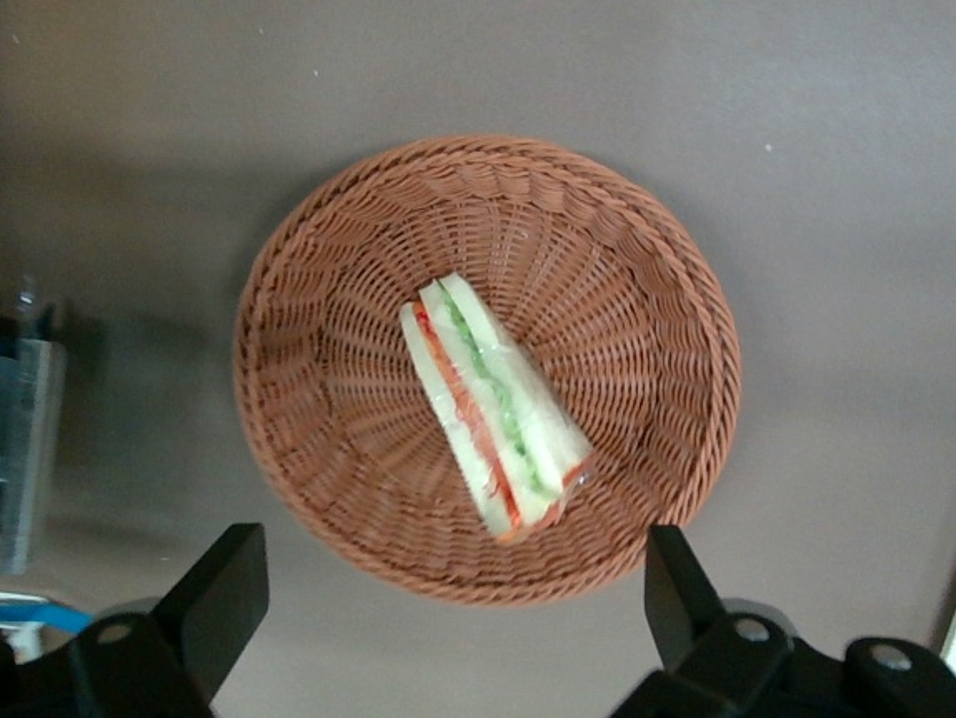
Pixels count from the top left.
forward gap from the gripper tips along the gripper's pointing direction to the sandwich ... 16.4 centimetres
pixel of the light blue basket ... Light blue basket not visible
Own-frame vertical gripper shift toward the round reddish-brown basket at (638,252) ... Up
